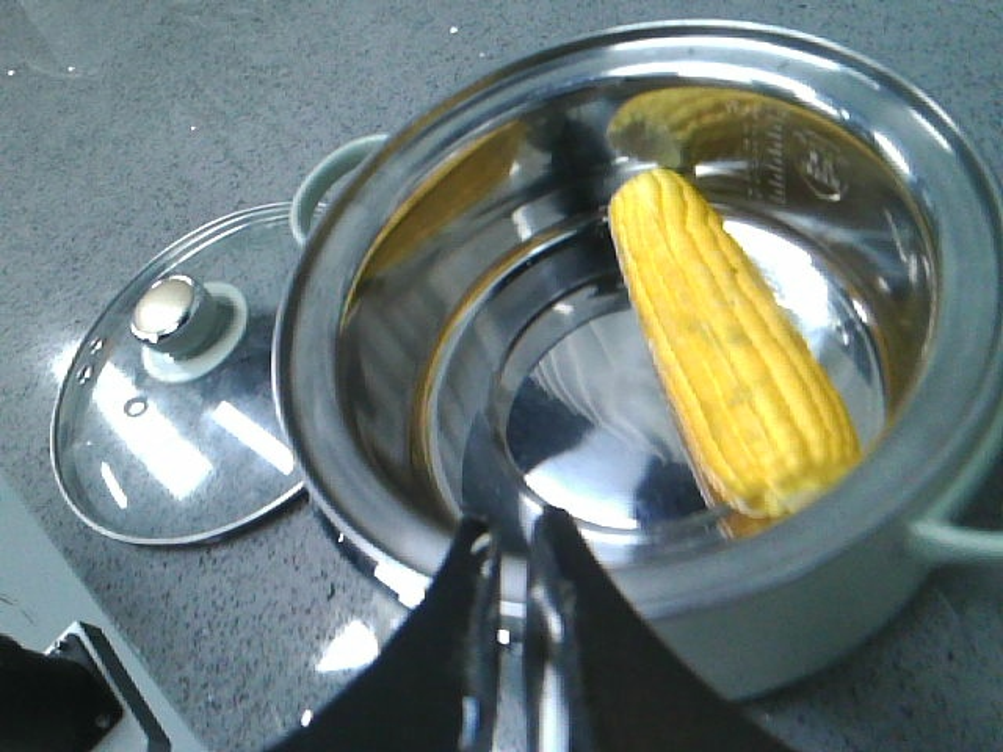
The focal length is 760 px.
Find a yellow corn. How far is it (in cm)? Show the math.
Position in the image: (764, 422)
Edges: (657, 367), (786, 315)
Size in pixels = √((786 − 657)² + (367 − 315)²) = 139 px
True size ≈ 4.6 cm
Depth = focal length × true size ÷ size in pixels = 760 × 4.6 ÷ 139 = 25.2 cm
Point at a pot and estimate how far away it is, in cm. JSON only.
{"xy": [464, 368], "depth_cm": 34.0}
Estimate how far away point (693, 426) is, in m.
0.249
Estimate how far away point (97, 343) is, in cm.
50.5
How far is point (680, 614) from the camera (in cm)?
19.0
